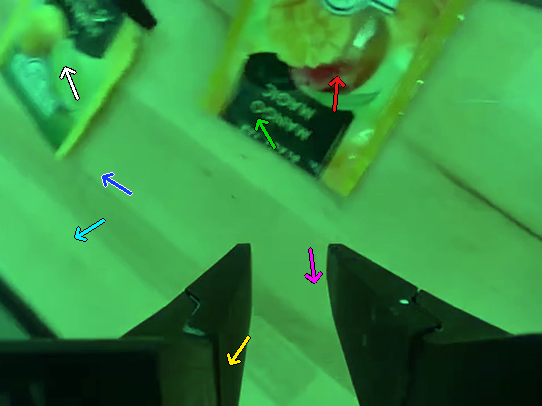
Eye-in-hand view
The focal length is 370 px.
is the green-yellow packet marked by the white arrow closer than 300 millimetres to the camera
yes
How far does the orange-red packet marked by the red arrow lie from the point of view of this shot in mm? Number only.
117
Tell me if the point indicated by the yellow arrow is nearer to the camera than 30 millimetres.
no
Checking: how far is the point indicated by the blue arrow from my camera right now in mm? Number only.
164
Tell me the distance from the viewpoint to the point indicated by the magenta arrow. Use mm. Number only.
134
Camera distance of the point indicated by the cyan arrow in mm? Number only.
178
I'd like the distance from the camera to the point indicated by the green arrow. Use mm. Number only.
130
